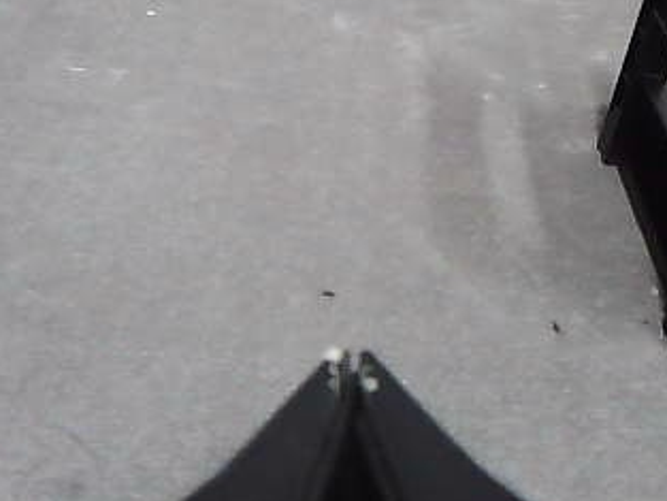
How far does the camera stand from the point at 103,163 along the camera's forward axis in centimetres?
34.3

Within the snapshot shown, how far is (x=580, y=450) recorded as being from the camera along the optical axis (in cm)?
26.6

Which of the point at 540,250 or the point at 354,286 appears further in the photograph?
the point at 540,250

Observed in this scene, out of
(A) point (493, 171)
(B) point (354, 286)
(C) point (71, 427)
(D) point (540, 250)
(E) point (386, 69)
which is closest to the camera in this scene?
(C) point (71, 427)

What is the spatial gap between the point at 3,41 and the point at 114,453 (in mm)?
221

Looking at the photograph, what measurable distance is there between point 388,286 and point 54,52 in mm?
187

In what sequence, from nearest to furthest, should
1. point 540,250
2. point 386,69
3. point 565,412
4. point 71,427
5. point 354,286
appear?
1. point 71,427
2. point 565,412
3. point 354,286
4. point 540,250
5. point 386,69

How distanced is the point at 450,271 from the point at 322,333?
5.3cm

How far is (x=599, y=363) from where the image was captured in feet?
0.96

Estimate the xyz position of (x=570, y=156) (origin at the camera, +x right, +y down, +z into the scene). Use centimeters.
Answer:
(9.4, -3.7, 38.0)

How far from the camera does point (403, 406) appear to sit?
0.11 m

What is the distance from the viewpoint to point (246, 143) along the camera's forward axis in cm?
36.2

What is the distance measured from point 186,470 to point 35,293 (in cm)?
7.9

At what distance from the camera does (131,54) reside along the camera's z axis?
1.327ft

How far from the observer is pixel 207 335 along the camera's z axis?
0.931ft

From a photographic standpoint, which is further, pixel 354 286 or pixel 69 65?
pixel 69 65

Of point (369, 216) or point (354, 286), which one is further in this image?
point (369, 216)

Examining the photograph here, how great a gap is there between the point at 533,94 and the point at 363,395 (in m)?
0.32

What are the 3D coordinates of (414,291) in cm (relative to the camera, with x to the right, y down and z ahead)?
(2.6, 1.3, 30.8)

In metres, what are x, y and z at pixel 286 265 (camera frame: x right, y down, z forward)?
(-0.015, 0.005, 0.312)

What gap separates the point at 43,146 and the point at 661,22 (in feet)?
0.73

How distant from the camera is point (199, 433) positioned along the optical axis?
257 millimetres

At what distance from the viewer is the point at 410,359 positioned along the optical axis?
0.937ft
